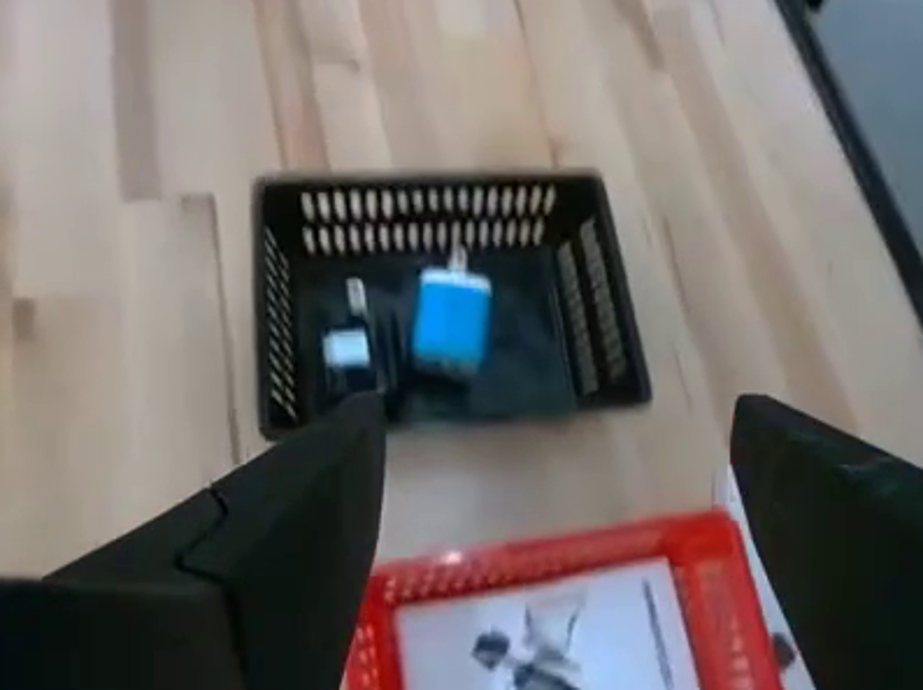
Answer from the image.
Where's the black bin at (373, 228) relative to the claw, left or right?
left
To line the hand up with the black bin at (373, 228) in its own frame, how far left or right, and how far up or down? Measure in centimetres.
left 6.8 centimetres, down 3.6 centimetres
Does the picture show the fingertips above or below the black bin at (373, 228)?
below
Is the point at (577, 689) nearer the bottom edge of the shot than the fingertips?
yes
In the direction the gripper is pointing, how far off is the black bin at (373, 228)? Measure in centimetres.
24.7 centimetres
